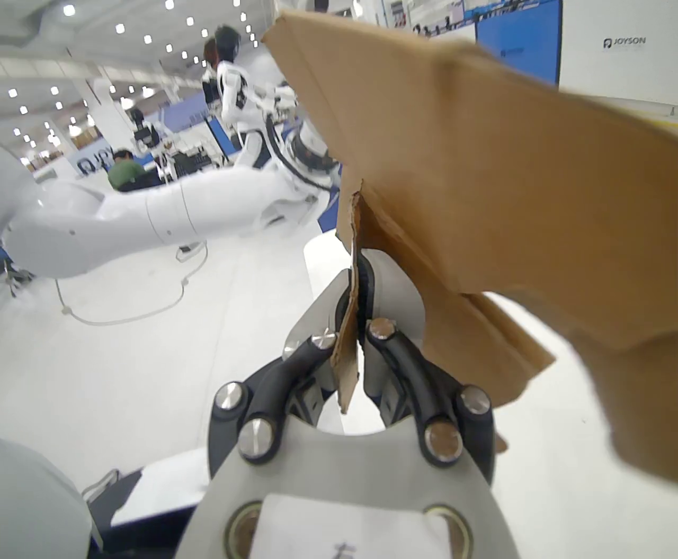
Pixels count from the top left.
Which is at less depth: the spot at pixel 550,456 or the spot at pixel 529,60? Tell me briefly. Looks like the spot at pixel 550,456.
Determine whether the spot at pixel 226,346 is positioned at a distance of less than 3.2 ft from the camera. no
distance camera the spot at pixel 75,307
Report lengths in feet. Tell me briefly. Depth: 7.3 ft.
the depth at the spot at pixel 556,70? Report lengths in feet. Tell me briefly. About 9.6 ft.
